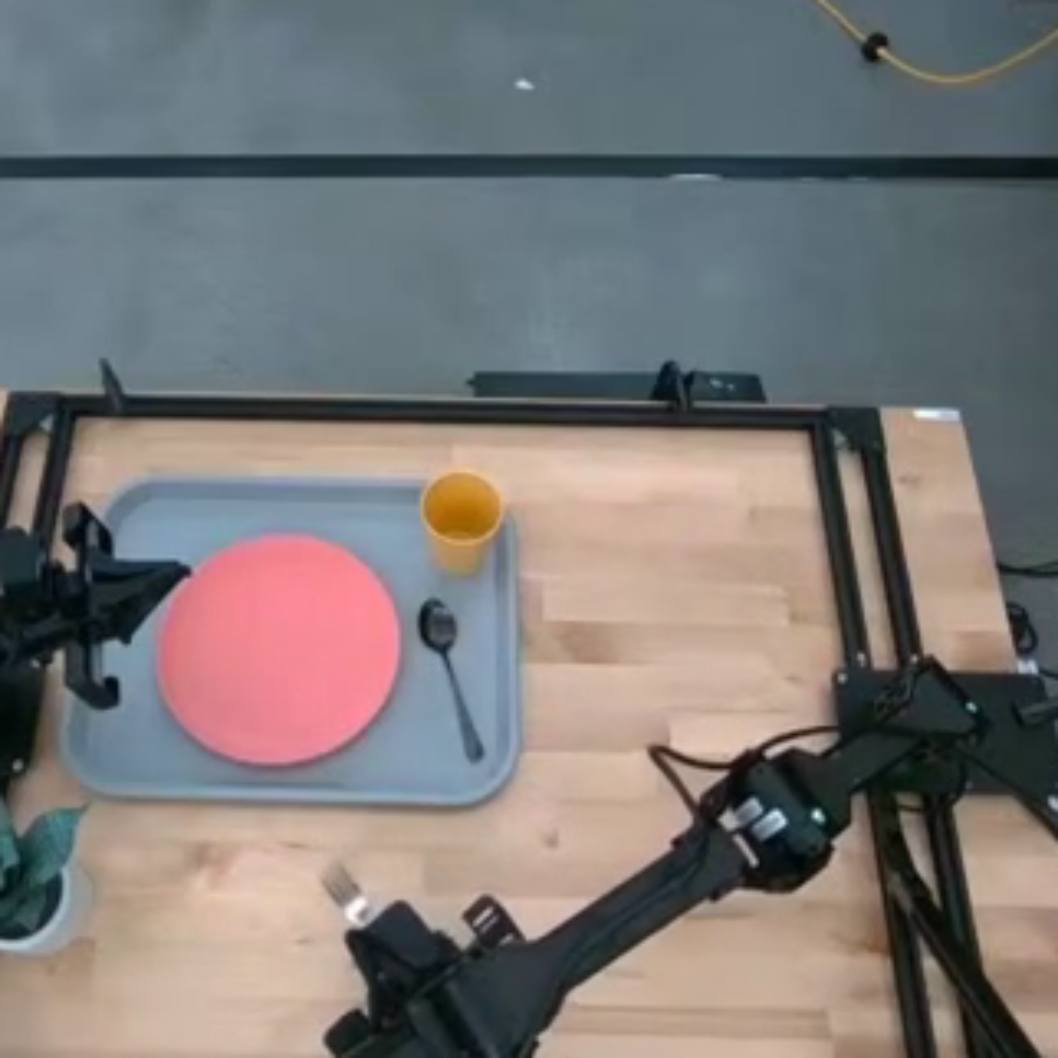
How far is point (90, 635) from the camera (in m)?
0.831
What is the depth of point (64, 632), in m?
0.831
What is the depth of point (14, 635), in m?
0.824
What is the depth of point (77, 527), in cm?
86.2
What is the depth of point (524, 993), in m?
0.711
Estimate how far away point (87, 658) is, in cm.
78.4
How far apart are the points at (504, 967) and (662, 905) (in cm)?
11.6
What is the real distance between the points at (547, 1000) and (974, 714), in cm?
47.6
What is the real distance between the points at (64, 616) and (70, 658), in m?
0.045
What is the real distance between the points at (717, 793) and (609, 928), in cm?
12.3
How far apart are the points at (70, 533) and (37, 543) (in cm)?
6.2
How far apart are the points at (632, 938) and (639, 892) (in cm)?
3.1
